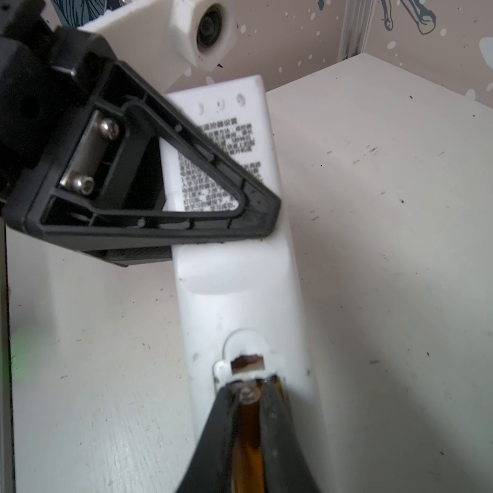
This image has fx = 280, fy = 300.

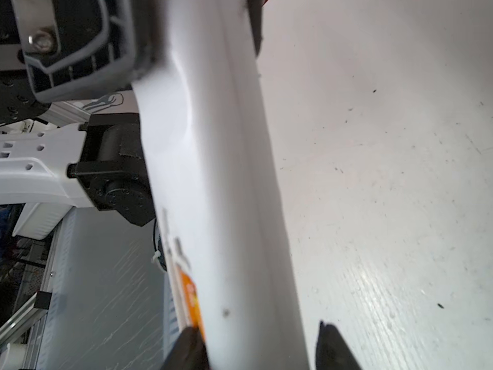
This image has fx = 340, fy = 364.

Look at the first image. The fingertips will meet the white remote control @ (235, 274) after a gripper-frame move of 0 cm to the left, 3 cm up and 2 cm forward.
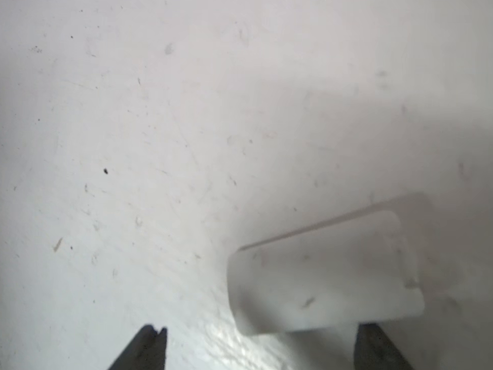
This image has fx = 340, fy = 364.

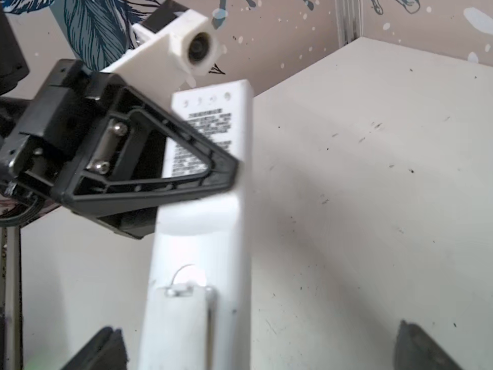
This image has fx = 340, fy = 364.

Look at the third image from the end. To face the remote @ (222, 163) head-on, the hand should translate 1 cm to the left and 6 cm up.
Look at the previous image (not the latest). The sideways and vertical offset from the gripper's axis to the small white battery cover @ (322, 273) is 2 cm to the right and 1 cm up.
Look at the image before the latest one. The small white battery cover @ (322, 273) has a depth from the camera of 10 cm.
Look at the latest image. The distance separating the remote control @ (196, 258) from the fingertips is 7 cm.
